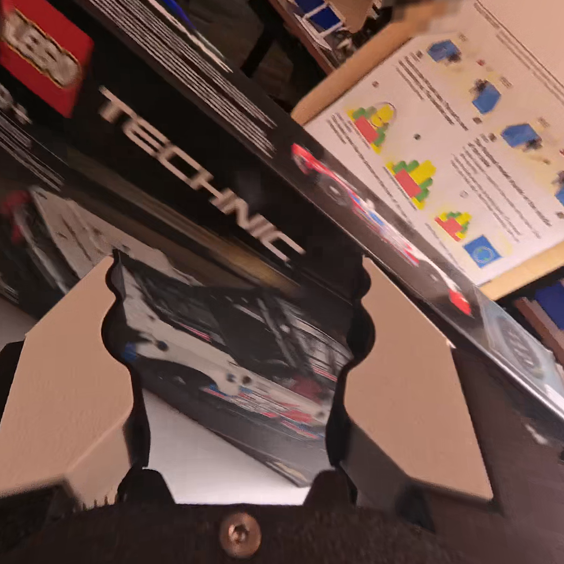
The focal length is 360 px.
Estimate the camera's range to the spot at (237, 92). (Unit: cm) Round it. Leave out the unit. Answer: 17
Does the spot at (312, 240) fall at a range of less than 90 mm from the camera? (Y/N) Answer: N
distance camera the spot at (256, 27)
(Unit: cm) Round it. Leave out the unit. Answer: 386
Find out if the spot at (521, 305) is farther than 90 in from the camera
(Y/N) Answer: N
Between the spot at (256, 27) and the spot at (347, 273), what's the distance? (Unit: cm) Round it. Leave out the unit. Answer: 460
